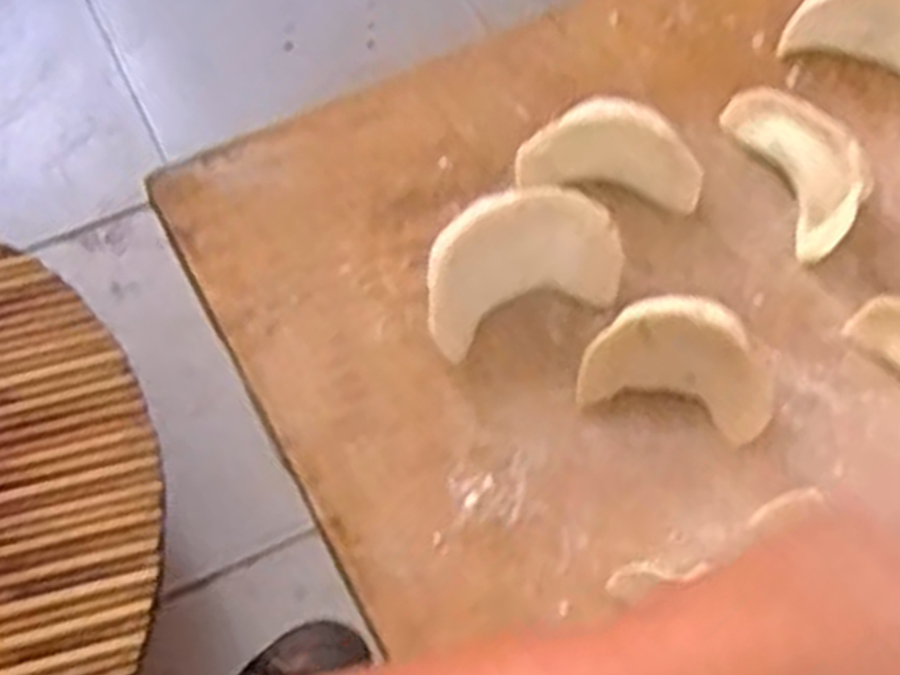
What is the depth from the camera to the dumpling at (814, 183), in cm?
43.3
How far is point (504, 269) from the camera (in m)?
0.40
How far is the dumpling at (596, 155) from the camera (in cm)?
43.1
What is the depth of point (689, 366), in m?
0.38
